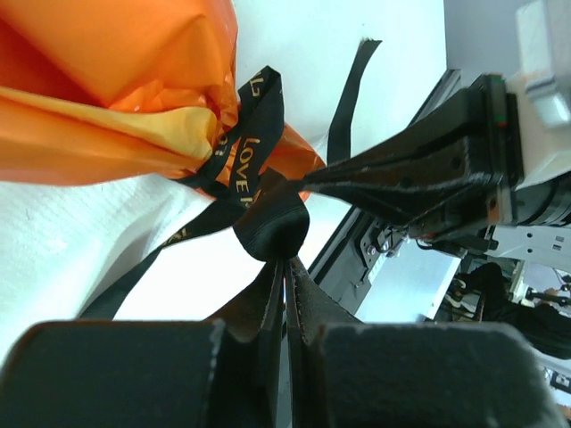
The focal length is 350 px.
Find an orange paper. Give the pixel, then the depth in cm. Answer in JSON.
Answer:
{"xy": [107, 89], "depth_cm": 14.0}

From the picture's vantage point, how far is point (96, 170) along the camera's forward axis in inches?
6.20

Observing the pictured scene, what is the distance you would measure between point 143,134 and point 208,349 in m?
0.16

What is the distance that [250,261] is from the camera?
13.43 inches

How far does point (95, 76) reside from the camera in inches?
5.20

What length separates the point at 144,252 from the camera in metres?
0.25

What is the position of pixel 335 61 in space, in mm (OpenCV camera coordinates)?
(49, -164, 360)

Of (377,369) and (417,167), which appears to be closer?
(377,369)

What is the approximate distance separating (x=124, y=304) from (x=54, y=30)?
188 millimetres

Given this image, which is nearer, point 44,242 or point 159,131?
point 159,131

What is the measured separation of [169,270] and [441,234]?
0.20 meters

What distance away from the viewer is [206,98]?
0.20m

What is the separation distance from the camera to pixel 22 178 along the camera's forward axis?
142 millimetres

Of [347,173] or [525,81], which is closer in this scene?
[525,81]

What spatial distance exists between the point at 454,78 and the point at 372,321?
0.47 metres

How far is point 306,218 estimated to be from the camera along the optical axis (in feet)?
0.44

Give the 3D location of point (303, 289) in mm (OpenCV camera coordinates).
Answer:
(5, 20, 101)

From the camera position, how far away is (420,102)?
549 mm
